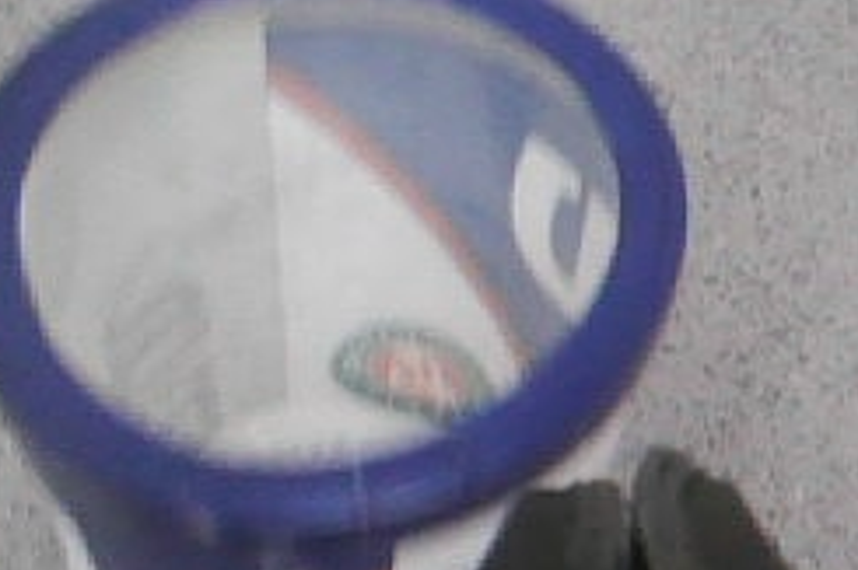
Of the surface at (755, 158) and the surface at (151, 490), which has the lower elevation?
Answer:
the surface at (755, 158)
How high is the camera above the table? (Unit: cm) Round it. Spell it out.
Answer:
thirty-six centimetres
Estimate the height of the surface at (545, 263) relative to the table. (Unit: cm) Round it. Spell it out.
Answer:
eighteen centimetres
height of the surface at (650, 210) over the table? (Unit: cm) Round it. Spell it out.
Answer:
twenty centimetres
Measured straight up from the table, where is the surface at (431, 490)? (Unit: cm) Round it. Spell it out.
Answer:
twenty centimetres
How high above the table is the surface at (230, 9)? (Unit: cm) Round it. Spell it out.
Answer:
twenty centimetres
